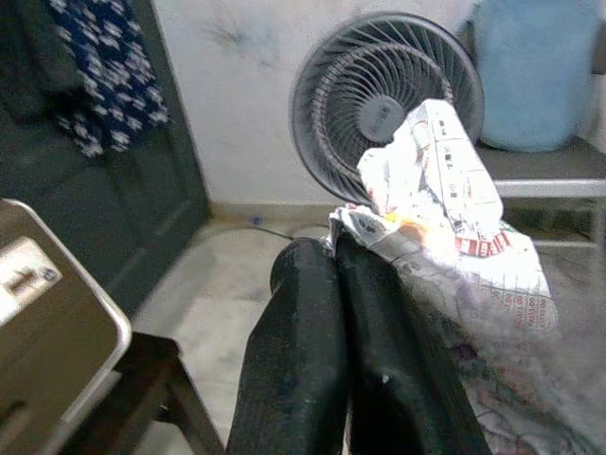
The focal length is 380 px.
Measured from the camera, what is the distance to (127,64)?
103.7 centimetres

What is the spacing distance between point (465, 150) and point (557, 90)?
105.6 cm

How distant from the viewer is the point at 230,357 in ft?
3.302

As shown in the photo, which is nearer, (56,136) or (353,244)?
(353,244)

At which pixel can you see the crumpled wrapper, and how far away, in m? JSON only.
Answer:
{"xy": [446, 180], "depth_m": 0.099}

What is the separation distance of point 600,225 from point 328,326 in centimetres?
116.4

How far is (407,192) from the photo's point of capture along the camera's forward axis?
3.99 inches

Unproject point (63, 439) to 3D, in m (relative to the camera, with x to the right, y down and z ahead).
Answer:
(-0.238, 0.213, 0.389)

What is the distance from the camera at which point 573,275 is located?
1.067m

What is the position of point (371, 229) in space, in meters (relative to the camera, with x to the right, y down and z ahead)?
(0.014, 0.001, 0.080)

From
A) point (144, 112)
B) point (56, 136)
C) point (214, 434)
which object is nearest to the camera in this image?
point (214, 434)

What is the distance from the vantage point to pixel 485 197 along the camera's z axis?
95 millimetres

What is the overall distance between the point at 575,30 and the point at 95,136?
3.931 ft

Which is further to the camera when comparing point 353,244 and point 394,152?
point 394,152

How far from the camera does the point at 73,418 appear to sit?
0.395 m

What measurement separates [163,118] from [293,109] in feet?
2.477

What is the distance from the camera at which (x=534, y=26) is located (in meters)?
0.931

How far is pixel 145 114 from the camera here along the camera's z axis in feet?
3.593
